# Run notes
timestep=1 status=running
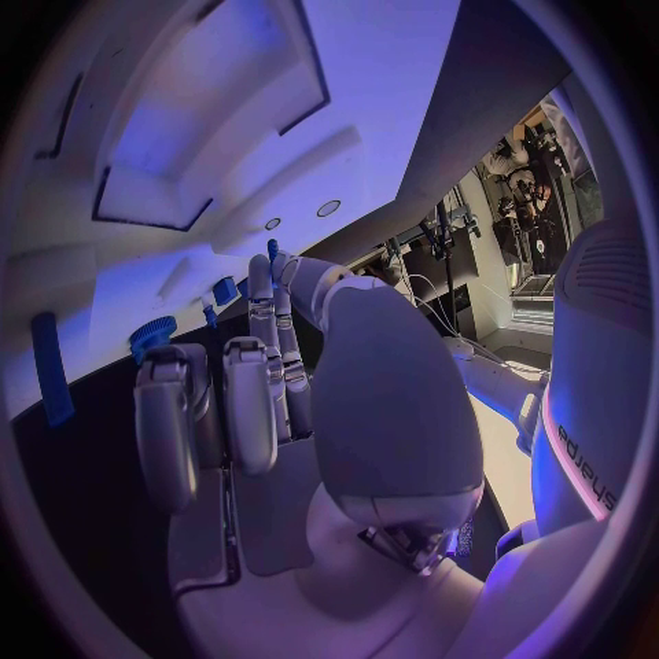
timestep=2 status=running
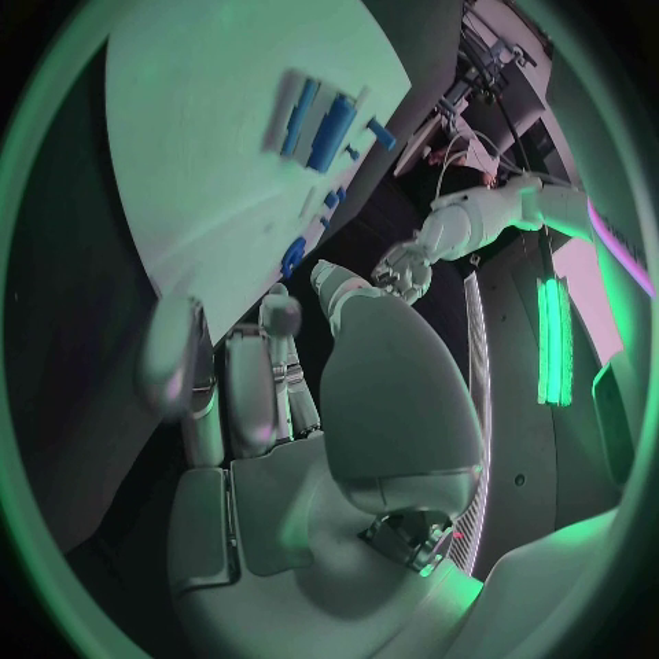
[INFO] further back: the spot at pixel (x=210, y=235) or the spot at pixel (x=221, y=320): The spot at pixel (x=221, y=320).
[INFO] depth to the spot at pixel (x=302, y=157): 13.4 cm.
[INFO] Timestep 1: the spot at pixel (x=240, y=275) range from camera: 18.2 cm.
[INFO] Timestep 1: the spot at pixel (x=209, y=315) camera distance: 19.2 cm.
